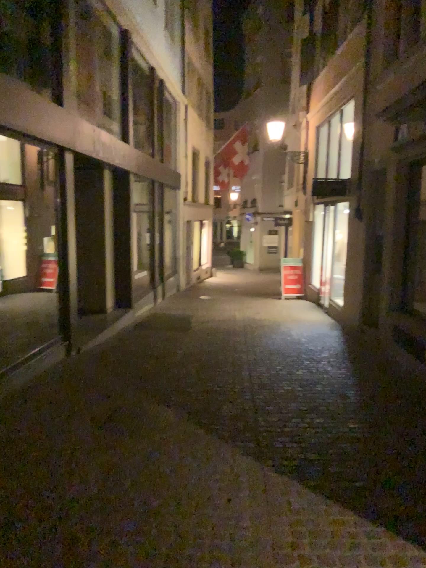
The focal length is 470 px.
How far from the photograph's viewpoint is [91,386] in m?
4.87

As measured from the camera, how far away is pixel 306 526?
8.64 ft

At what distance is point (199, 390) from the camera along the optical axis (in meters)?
4.96

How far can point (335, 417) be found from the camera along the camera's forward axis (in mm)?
4215

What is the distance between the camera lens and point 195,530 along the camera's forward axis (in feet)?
8.44

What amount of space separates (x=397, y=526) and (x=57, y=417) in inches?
109

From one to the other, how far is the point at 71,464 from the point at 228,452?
113 cm

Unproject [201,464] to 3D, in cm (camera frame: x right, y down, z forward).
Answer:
(-7, 131, 335)

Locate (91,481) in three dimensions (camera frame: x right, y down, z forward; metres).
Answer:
(-0.78, 1.30, 3.04)

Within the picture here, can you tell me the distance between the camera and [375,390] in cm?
486

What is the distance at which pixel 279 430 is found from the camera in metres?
3.95

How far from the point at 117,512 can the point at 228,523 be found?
64cm

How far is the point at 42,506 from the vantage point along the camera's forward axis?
9.03ft

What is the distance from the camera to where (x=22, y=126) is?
463 cm

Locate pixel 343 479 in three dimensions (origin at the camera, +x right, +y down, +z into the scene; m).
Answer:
(0.87, 1.33, 3.15)
